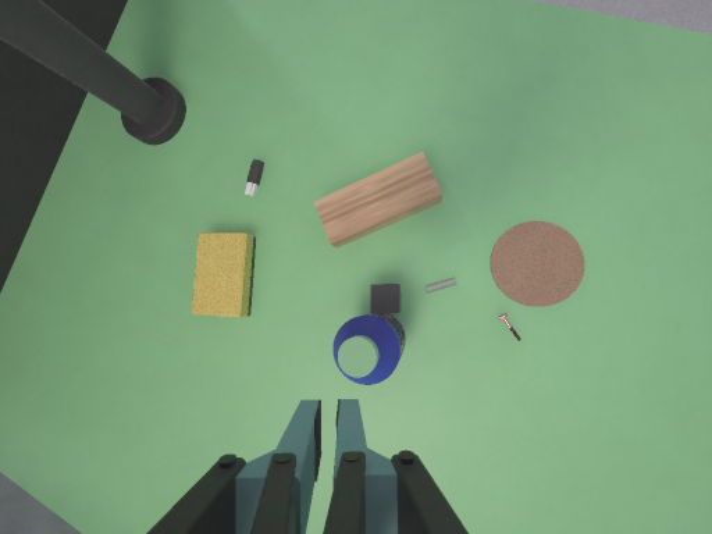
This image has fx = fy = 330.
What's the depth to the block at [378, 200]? 36.8 cm.
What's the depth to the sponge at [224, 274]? 39.9 cm.
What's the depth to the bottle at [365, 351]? 25.2 cm.
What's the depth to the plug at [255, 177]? 42.0 cm.
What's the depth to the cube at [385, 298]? 35.4 cm.
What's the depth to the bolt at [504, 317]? 34.9 cm.
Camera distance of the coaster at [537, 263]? 35.3 cm.
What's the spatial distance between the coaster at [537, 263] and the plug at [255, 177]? 34.2 cm.
